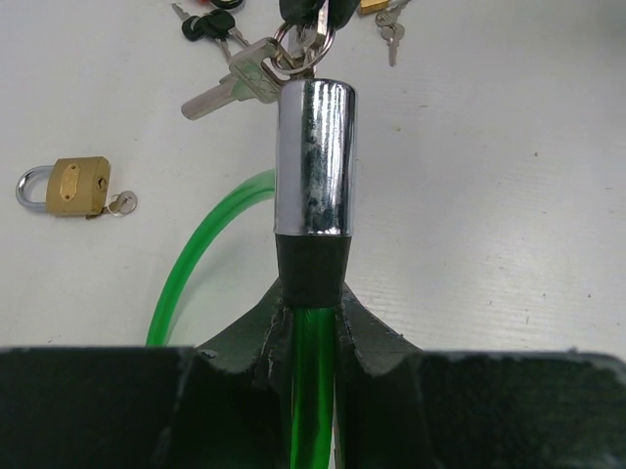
### Estimate the physical length of the padlock at pixel [76, 180] from the picture. (Unit: inches) Roughly is fine.
approx. 3 inches

### What depth does the camera see the padlock at pixel [76, 180] at in inches? Roughly is fine.
approx. 12 inches

### What distance separates the silver key at pixel [250, 78] from the camera in inches? Roughly is fine.
approx. 4 inches

